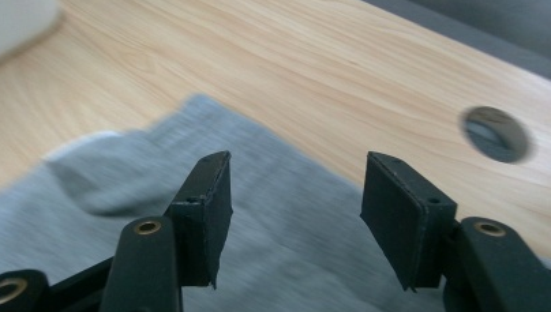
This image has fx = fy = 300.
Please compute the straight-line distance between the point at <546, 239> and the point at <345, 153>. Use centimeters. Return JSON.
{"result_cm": 12.6}
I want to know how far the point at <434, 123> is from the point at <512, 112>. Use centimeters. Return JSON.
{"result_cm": 6.7}
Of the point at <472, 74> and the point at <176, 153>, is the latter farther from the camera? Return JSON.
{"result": false}
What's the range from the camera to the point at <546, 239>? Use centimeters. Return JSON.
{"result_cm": 17.6}
